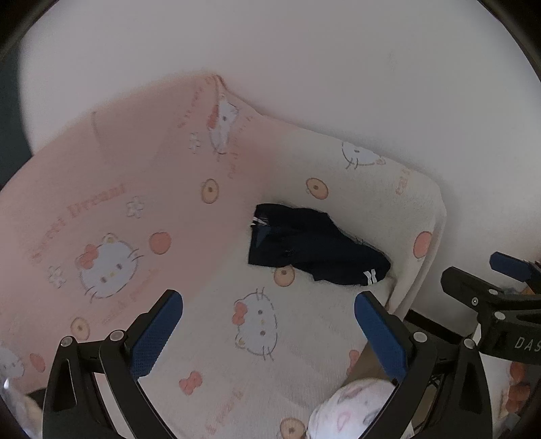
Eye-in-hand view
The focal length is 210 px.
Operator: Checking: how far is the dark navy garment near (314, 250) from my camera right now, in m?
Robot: 0.485 m
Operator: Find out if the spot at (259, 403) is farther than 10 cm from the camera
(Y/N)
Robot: Y
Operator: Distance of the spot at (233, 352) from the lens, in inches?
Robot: 14.3 in
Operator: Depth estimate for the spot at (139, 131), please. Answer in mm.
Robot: 417 mm
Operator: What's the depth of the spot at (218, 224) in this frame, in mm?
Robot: 598 mm
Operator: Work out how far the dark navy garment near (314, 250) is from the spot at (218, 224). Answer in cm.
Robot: 28.8 cm
